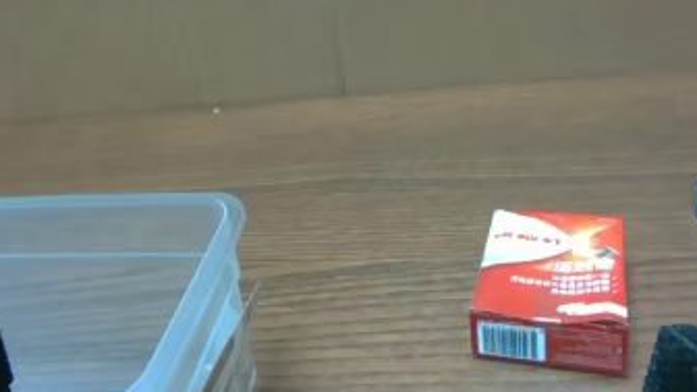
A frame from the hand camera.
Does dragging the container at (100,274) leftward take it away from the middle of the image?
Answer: Yes
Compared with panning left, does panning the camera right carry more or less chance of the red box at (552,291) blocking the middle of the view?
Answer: More
